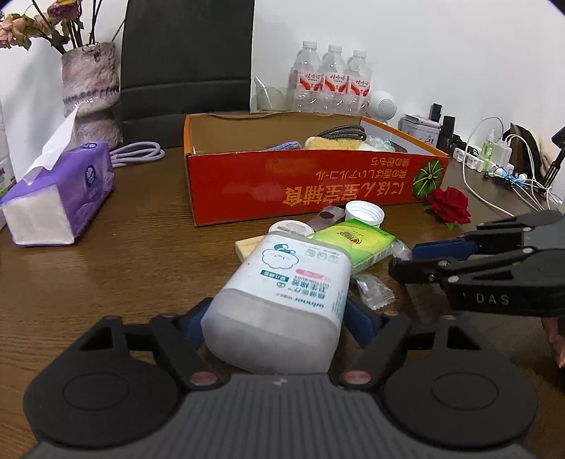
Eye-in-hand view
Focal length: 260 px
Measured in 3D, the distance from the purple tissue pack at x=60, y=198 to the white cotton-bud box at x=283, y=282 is 8.3 inches.
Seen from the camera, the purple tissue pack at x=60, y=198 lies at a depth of 6.8 inches.
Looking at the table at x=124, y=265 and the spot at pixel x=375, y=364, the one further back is the table at x=124, y=265.
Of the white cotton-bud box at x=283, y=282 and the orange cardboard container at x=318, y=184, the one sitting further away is the orange cardboard container.
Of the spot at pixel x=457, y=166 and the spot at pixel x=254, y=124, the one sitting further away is the spot at pixel x=457, y=166.
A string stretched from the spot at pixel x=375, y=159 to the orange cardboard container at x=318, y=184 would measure 2.7 inches.
